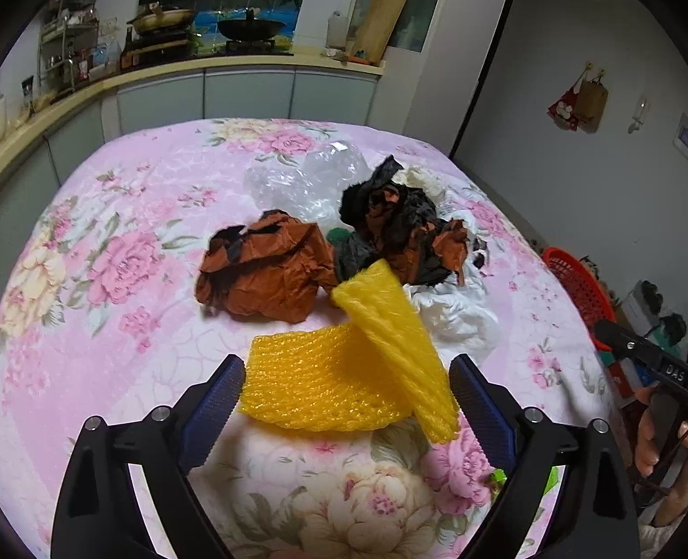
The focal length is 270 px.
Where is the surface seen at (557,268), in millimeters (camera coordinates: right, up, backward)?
(400, 23, -398)

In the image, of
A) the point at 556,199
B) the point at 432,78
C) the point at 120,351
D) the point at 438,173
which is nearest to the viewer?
the point at 120,351

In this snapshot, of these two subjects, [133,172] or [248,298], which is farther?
[133,172]

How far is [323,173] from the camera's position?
19.2cm

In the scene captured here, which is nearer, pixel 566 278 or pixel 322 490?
pixel 322 490

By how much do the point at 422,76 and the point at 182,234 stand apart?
102.2 centimetres

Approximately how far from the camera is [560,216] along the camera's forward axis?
1509 millimetres

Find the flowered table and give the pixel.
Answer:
(102, 257)

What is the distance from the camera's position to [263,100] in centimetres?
89.3

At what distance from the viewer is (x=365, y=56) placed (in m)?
0.947

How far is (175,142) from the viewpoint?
0.972 feet

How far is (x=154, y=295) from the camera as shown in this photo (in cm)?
16.2

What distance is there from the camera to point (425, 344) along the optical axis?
0.110 metres

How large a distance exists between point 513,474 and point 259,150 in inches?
15.00

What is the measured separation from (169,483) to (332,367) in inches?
3.77

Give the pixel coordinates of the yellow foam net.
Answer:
[346, 381]

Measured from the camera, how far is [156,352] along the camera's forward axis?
136 millimetres

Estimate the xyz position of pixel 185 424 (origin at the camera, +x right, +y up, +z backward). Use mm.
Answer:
(-48, -43, -63)

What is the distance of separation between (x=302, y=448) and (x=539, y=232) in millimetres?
2277
